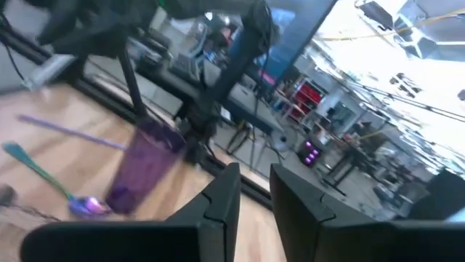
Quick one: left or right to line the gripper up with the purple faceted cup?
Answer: left
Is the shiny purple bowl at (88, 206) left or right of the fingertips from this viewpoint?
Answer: left
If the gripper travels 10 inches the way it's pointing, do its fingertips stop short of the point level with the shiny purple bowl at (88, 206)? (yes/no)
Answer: No.
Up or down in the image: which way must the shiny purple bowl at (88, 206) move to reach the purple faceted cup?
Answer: up
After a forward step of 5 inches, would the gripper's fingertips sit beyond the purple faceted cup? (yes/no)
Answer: No.
